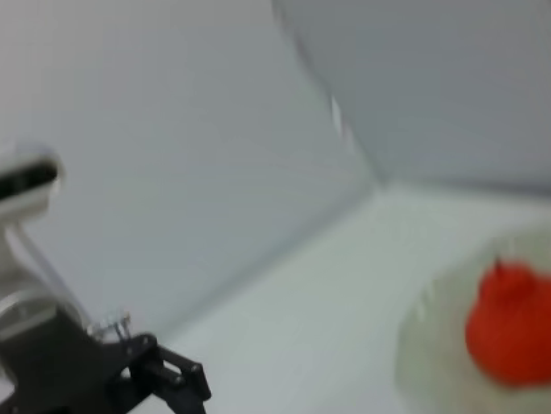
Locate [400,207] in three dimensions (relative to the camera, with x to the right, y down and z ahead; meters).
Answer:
(0.157, 0.001, 1.005)

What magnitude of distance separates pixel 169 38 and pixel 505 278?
0.52 metres

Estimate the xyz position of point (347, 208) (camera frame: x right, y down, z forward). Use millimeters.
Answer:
(95, 3, 1052)

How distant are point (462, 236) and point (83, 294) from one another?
16.86 inches

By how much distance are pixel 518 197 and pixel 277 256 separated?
32.3cm

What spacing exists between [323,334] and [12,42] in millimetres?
454

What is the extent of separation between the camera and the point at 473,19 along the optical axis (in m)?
0.70

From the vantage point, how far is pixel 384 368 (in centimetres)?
68.0

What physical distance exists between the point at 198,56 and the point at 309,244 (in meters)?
0.28

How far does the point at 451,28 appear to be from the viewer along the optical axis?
732 mm

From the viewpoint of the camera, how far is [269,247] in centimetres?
100.6

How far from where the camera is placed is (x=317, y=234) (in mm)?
1039

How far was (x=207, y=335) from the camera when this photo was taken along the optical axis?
3.141 feet

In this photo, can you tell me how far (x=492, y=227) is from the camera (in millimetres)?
817

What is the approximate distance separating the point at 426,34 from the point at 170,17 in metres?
0.32

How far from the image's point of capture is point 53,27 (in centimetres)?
88.3

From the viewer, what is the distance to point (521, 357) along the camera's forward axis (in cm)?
53.7

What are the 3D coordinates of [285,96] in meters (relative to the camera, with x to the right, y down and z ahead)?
(0.012, -0.137, 0.996)
